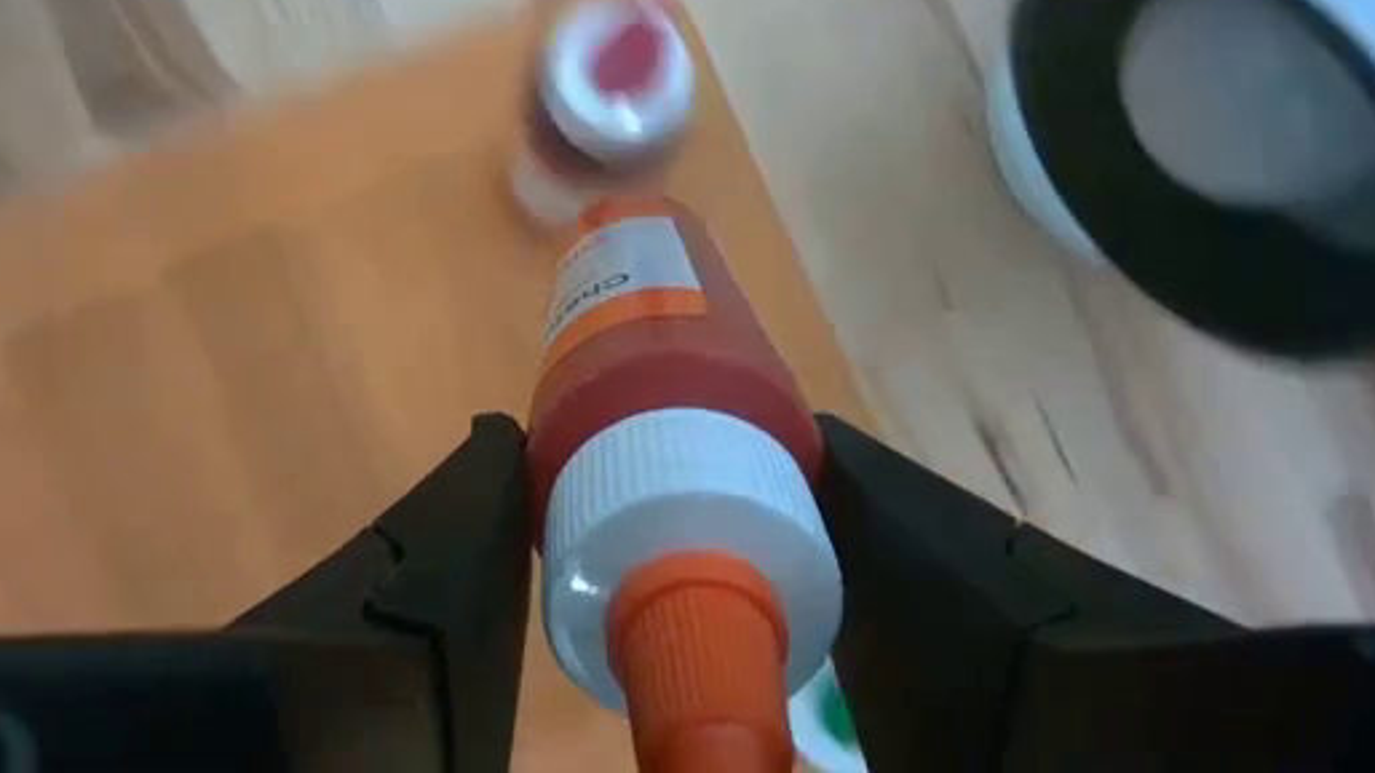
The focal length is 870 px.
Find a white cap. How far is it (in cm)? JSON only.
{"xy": [616, 121], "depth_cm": 16.8}
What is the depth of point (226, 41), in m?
0.253
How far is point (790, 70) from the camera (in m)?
0.277
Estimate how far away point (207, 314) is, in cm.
24.4
